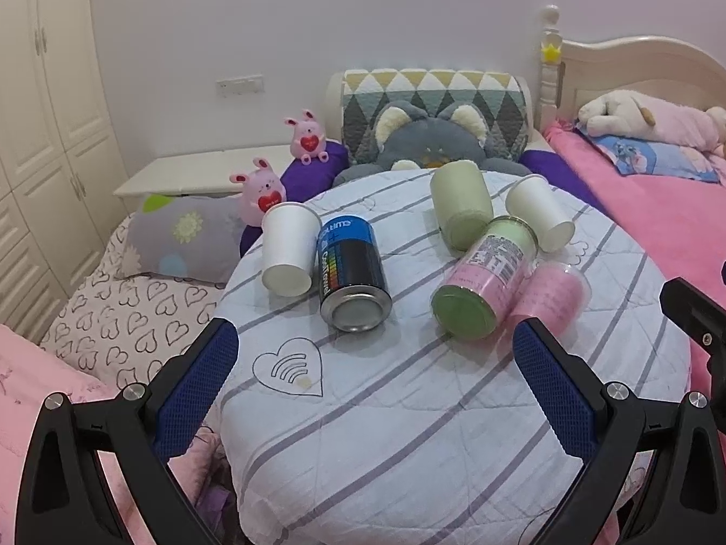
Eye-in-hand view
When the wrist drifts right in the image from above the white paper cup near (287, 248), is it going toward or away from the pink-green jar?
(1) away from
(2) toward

2

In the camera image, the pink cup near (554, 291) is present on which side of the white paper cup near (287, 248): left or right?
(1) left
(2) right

2

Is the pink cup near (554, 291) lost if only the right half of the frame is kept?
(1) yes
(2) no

2

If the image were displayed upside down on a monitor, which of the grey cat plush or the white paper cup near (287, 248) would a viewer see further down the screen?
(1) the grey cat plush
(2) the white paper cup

1

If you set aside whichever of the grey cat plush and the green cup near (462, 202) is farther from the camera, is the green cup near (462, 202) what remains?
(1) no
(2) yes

2

